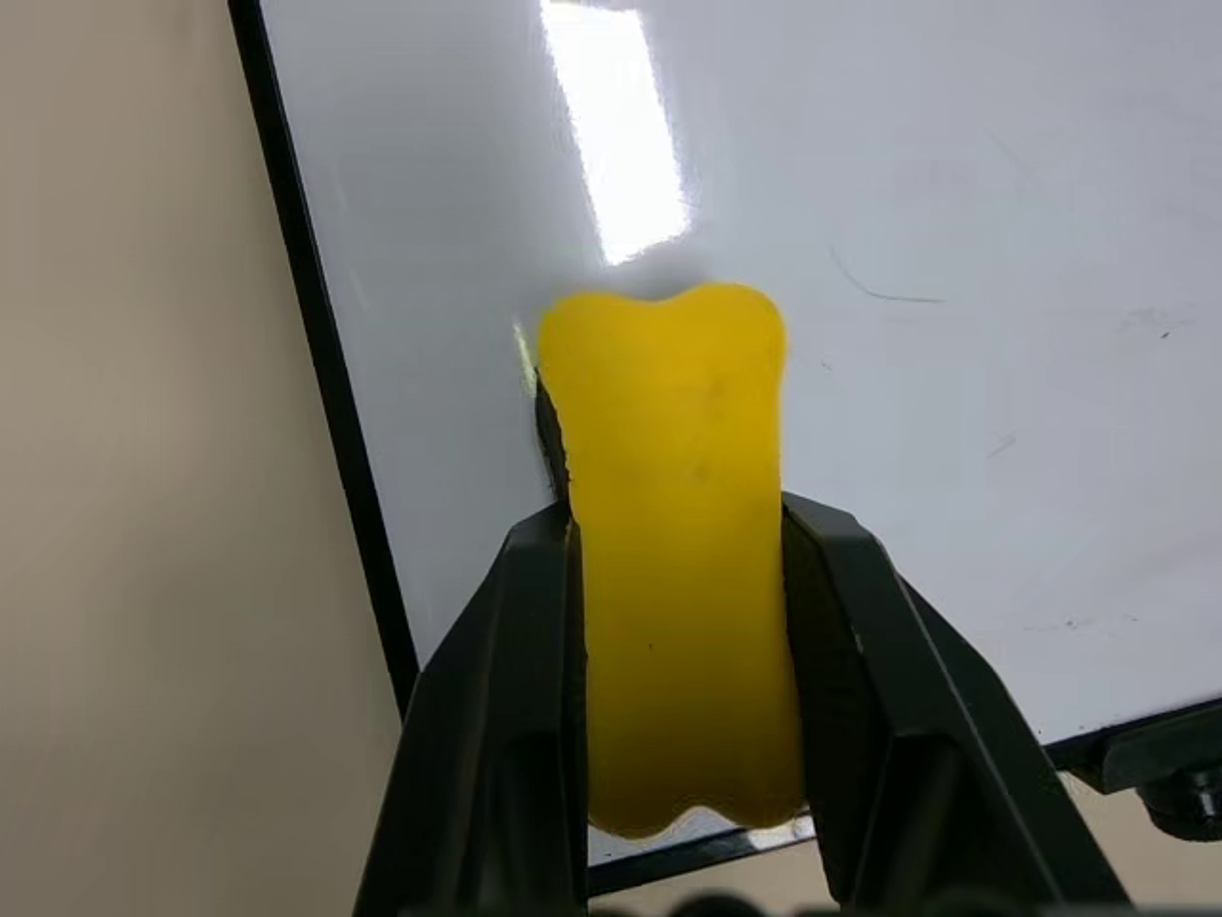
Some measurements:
Query: Can you estimate how long the small yellow block eraser is (cm)? Return JSON.
Result: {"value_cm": 5.8}
Query: Does the width of the small yellow block eraser exceed 4 centimeters? Return JSON.
Result: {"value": false}
